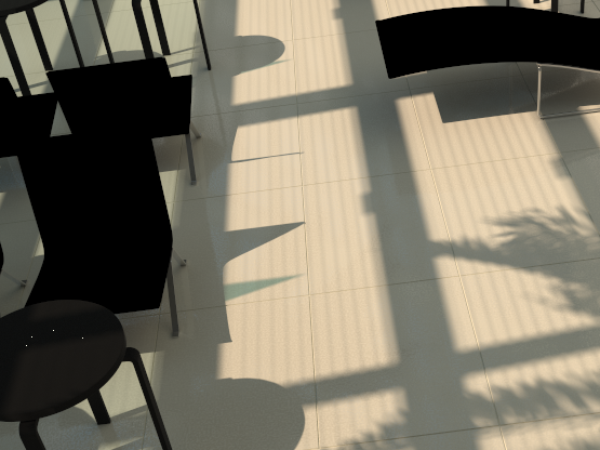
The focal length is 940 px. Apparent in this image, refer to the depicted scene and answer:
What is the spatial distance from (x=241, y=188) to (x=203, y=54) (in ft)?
7.14

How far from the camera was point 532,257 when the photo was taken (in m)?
5.12

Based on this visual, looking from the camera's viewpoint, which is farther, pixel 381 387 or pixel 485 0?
pixel 485 0

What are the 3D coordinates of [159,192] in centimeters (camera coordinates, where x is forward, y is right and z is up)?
(517, -75, 17)

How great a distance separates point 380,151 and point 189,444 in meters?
2.68

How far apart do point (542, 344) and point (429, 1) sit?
4.46 m

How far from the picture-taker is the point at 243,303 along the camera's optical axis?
514 centimetres

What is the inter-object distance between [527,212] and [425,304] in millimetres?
1005

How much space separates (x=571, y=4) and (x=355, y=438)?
496cm

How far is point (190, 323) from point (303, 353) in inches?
27.1

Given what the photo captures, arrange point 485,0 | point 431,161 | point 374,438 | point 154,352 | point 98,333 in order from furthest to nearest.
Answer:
point 485,0
point 431,161
point 154,352
point 374,438
point 98,333

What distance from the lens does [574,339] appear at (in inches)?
178

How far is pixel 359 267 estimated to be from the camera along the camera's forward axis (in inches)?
207

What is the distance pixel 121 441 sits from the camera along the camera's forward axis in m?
4.38

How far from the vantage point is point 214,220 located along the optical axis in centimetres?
586

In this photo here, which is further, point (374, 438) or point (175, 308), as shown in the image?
point (175, 308)

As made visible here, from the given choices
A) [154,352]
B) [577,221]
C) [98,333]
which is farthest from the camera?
[577,221]

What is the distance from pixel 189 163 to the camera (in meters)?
6.28

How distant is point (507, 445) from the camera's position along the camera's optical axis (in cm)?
402

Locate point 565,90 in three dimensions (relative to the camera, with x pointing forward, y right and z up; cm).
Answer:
(665, 186, 93)

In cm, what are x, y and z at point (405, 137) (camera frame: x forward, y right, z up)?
(639, 71, 57)

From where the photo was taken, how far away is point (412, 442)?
13.5 ft

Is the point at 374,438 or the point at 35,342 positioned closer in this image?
the point at 35,342
